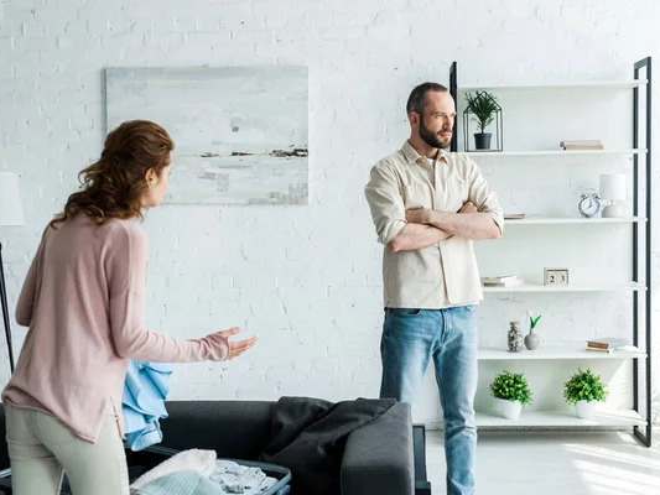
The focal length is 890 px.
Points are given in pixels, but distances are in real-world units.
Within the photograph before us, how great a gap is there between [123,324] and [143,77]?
11.0 ft

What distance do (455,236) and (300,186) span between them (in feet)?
5.92

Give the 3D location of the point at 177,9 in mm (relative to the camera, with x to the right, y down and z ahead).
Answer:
(-864, -1352, 5072)

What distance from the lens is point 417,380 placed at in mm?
3360

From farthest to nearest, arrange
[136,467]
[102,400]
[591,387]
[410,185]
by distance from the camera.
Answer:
[591,387], [410,185], [136,467], [102,400]

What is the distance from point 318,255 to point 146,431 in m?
2.60

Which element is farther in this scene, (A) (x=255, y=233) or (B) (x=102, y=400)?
(A) (x=255, y=233)

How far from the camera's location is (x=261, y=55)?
5068 mm

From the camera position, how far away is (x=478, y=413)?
16.4 feet

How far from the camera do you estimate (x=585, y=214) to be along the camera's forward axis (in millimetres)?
4874

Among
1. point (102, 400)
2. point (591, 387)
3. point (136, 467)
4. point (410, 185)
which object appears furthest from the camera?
point (591, 387)

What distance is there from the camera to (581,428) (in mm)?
5077

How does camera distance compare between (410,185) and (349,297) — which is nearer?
(410,185)

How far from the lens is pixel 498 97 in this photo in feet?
16.6

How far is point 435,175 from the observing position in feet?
11.3

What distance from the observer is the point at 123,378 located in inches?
81.5

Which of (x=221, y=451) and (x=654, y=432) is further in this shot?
(x=654, y=432)

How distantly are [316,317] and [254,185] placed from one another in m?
0.84

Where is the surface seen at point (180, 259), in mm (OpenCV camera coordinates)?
(-863, 68, 5150)

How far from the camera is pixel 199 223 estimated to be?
202 inches

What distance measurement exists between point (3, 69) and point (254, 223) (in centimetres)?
170

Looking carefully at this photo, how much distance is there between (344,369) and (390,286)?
6.08 feet

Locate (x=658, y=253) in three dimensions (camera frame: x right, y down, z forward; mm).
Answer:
(1843, 31, 5042)
